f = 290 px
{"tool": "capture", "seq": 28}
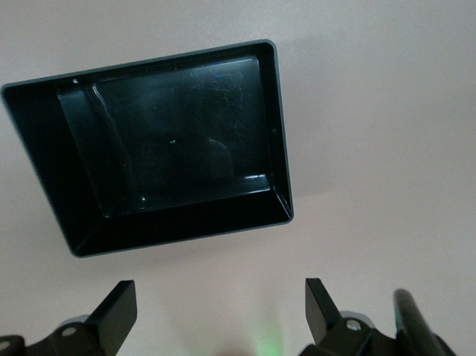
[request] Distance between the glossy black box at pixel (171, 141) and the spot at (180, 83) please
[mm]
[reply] 91
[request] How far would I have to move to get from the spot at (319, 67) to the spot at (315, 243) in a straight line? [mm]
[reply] 311
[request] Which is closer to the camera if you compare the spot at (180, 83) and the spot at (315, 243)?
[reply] spot at (180, 83)
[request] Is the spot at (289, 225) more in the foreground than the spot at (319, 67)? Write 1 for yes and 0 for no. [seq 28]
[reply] 0
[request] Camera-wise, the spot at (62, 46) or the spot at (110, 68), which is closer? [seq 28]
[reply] spot at (110, 68)
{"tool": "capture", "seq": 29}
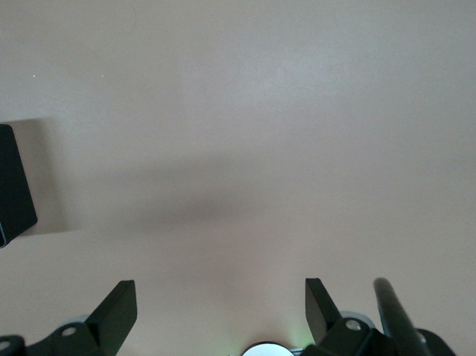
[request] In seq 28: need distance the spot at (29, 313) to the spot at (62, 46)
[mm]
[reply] 517
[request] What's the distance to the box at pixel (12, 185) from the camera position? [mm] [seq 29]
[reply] 575
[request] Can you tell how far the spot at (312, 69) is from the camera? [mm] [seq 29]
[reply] 561
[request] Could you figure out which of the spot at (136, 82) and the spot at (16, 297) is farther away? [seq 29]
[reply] spot at (16, 297)
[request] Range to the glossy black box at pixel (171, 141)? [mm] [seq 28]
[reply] 460
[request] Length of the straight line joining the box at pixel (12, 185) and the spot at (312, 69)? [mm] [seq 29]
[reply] 643
